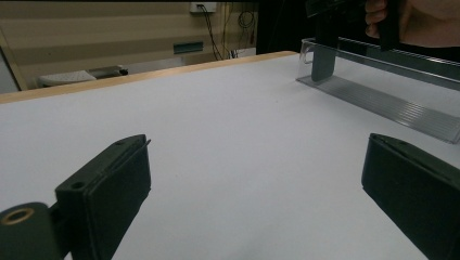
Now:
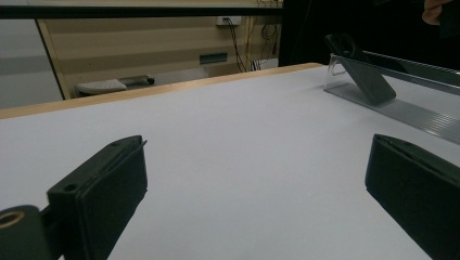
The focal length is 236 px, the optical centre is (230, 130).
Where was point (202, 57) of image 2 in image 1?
[176, 47]
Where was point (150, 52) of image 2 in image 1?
[118, 41]
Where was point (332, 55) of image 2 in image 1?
[304, 41]
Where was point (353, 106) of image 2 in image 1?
[325, 96]
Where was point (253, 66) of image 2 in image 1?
[230, 56]
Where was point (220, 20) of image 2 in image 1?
[194, 6]
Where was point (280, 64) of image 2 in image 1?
[257, 53]
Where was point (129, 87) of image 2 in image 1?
[100, 79]
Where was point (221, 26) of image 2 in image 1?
[196, 13]
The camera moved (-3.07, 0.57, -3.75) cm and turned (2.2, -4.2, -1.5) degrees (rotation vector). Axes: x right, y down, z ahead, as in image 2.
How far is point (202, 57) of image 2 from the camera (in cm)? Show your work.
Same point in image 1: (176, 47)
Lens distortion: small
With the camera's turn undone = (176, 47) rotated by (-2.2, 4.2, 1.5) degrees = (197, 57)
Shift in x = 197 − 202 = -5 px, too small to triangulate
Estimated depth ≈ 158.1 cm
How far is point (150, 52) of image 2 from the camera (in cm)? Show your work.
Same point in image 1: (118, 41)
Lens distortion: small
With the camera's turn undone = (118, 41) rotated by (-2.2, 4.2, 1.5) degrees = (142, 51)
Shift in x = 142 − 150 = -8 px, too small to triangulate
Estimated depth ≈ 139.5 cm
